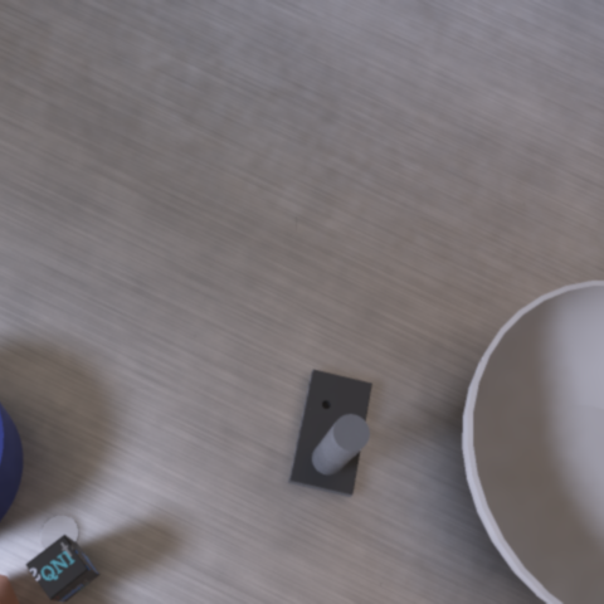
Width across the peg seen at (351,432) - 1.8 cm
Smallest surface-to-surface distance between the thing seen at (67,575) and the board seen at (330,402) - 11.0 cm
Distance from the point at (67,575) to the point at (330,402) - 16.9 cm
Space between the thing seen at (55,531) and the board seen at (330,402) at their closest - 11.5 cm
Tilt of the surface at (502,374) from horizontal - 48 degrees
